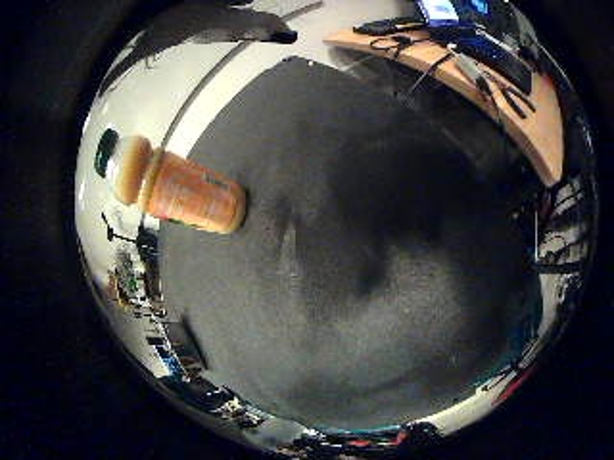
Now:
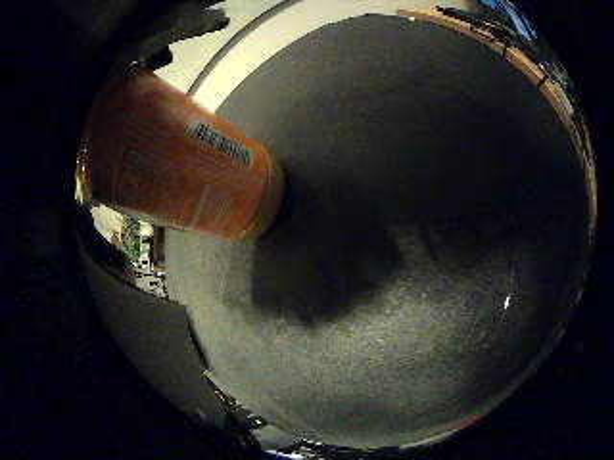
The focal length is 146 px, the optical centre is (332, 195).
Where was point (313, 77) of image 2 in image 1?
[239, 143]
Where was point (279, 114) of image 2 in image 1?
[223, 170]
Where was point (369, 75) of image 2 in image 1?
[259, 143]
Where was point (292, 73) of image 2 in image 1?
[231, 136]
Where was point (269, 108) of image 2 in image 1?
[219, 165]
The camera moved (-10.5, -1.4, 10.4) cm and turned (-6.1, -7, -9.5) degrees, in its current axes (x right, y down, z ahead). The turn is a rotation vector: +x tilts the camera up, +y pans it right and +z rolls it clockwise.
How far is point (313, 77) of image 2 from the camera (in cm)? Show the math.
Same point in image 1: (239, 143)
Lens distortion: too large to triangulate
Depth by eye ≈ 13.8 cm
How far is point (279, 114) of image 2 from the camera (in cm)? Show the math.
Same point in image 1: (223, 170)
Lens distortion: too large to triangulate
Depth by eye ≈ 13.7 cm
